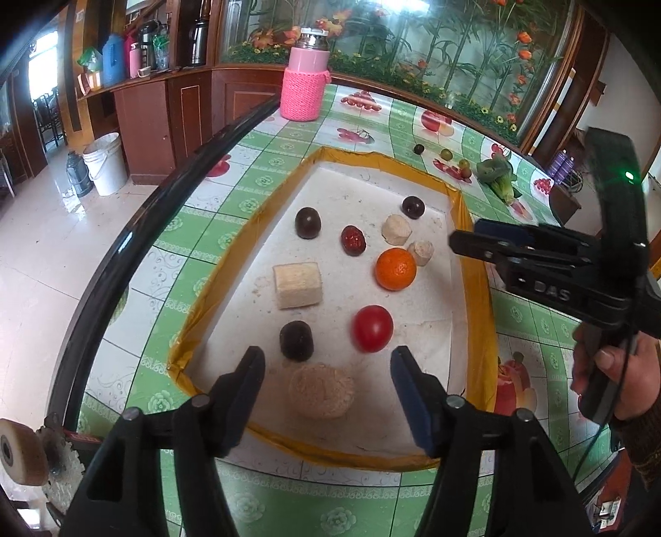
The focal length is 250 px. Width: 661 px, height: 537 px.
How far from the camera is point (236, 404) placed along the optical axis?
76 millimetres

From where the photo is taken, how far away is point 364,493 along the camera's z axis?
121 mm

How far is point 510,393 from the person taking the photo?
0.178m

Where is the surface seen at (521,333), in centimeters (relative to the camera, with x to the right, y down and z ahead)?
(22.2, 5.5, 22.3)

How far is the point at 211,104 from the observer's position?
1.017m

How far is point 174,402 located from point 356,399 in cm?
12.1

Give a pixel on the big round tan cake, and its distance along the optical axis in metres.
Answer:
(321, 390), 0.129 metres

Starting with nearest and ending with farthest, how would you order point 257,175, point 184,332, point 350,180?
point 184,332 → point 257,175 → point 350,180

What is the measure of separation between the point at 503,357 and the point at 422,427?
0.630ft

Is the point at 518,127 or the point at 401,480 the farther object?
the point at 518,127

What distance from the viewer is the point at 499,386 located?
18.1 centimetres

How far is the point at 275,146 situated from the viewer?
32.4cm

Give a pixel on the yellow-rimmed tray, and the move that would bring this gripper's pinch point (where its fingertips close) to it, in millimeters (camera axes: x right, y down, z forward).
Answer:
[479,289], offset (128, -31, 54)

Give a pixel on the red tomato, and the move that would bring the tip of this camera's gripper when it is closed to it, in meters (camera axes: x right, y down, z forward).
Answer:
(372, 329), offset (0.030, -0.006, 0.033)

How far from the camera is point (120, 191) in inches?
47.52

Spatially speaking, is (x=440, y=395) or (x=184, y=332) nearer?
(x=440, y=395)

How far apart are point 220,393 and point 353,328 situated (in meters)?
0.112

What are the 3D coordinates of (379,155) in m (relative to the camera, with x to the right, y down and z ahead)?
(0.064, -0.154, 0.270)

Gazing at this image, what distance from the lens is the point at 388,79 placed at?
3.017 ft

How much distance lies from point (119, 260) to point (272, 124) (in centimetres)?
33.6

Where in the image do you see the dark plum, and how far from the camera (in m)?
(296, 339), 0.154 m
